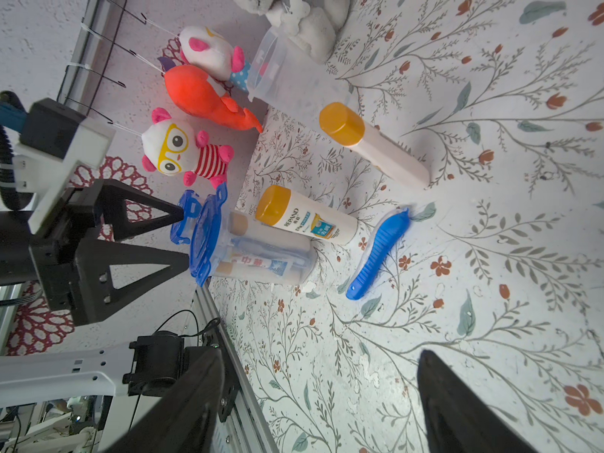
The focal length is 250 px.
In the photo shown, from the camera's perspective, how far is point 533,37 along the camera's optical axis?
0.192m

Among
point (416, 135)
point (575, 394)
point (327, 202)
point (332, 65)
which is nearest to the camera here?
point (575, 394)

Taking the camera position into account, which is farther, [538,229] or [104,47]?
[104,47]

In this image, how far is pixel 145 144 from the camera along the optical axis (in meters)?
0.580

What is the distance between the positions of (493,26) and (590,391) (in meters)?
0.278

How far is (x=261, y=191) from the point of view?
580mm

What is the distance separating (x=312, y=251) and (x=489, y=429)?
0.302 m

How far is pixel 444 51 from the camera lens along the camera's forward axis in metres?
0.261

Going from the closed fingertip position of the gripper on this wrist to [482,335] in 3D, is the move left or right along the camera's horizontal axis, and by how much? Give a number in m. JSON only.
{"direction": "right", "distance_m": 0.126}

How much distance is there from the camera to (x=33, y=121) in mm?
188

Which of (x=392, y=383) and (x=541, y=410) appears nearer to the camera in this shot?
(x=541, y=410)

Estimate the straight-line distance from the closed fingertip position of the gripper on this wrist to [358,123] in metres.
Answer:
0.151

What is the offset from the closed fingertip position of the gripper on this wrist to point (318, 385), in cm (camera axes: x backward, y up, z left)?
(-20.4, -12.5, -1.3)

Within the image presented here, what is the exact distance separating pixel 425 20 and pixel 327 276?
0.319m

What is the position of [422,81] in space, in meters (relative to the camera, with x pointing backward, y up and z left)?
(-0.275, 0.154, -0.138)

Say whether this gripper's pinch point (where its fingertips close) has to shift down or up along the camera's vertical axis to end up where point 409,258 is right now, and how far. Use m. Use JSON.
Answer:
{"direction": "up", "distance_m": 0.020}

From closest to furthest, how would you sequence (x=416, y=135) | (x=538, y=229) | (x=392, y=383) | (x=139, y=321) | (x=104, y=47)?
1. (x=538, y=229)
2. (x=392, y=383)
3. (x=416, y=135)
4. (x=104, y=47)
5. (x=139, y=321)

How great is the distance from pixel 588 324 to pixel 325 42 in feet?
1.604

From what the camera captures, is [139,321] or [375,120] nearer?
[375,120]

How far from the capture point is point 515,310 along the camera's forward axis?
0.544 feet

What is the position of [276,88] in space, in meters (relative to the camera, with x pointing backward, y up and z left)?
(-0.298, 0.151, 0.029)

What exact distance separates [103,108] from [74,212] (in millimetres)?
482

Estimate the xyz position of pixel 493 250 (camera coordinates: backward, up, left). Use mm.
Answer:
(-184, -17, -147)

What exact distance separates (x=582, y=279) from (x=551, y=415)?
78 millimetres

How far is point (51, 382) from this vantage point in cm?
37.5

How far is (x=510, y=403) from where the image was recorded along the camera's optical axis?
158 mm

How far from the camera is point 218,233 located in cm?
27.2
